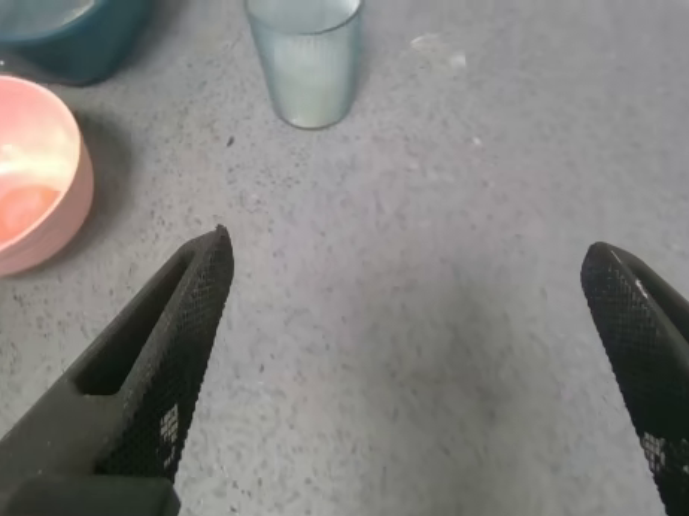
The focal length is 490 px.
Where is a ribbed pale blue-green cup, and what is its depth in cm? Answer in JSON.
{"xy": [301, 35], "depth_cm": 32.0}
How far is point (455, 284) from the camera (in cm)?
37.1
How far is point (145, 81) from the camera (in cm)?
43.2
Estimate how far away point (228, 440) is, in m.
0.32
